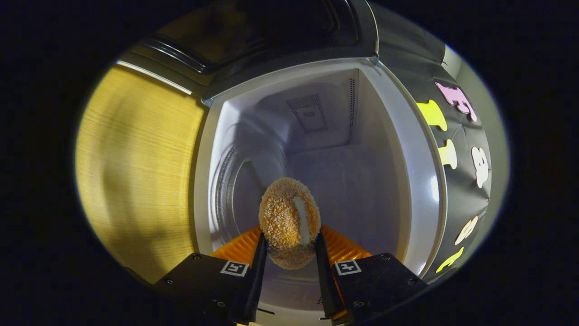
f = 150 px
1. Compute the depth of the food at (289, 220) in camera coordinates. Tell me briefly.
About 11.0 centimetres.
2. How much further from the camera does the spot at (207, 184) appear to be than the spot at (382, 98)? Tell me briefly.
Around 3.6 centimetres deeper.
3. Depth-wise, the spot at (266, 151) or the spot at (189, 150): which comes first? Tell me briefly.
The spot at (189, 150) is in front.
4. Find the depth of the spot at (252, 64). Tell me briefly.
About 11.3 centimetres from the camera.
5. Find the depth of the spot at (328, 231). Tell me briefly.
The camera is 12.0 centimetres from the spot at (328, 231).
6. What's the camera's distance to the spot at (310, 97)? Tell me briefly.
17.8 centimetres.
7. How far are the spot at (310, 97) and the food at (289, 220) from each other? Tell me briefly.
Close to 17.3 centimetres.
